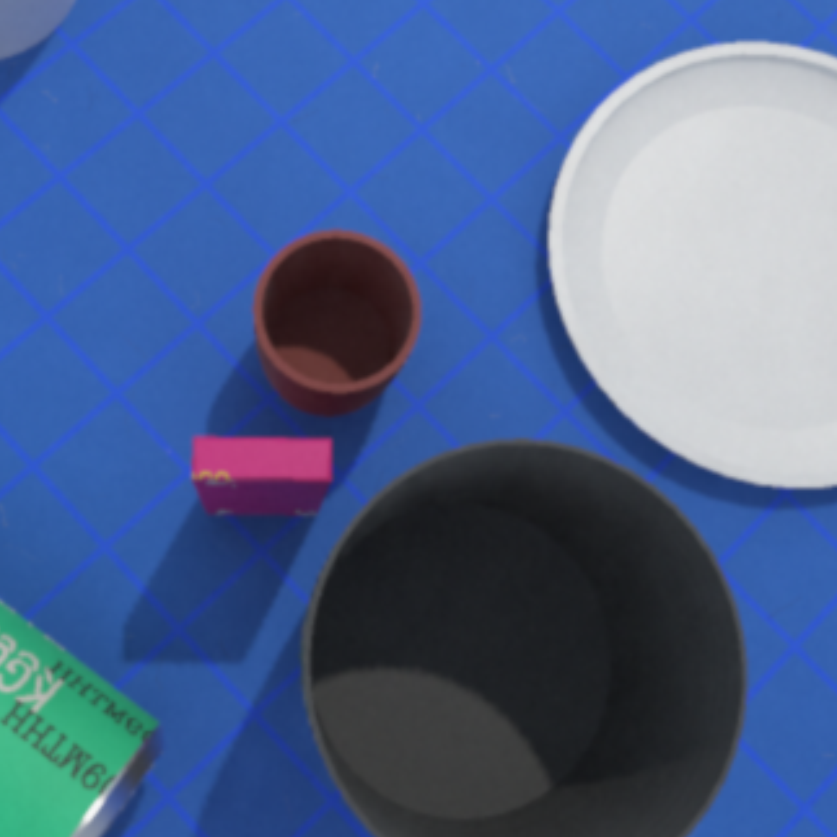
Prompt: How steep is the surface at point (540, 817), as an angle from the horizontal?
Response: Roughly 86 degrees.

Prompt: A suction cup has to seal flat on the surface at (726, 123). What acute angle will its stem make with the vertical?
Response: Roughly 0 degrees.

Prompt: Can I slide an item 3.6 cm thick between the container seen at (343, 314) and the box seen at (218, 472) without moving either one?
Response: No.

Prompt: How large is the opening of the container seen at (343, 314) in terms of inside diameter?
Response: Roughly 4.1 cm.

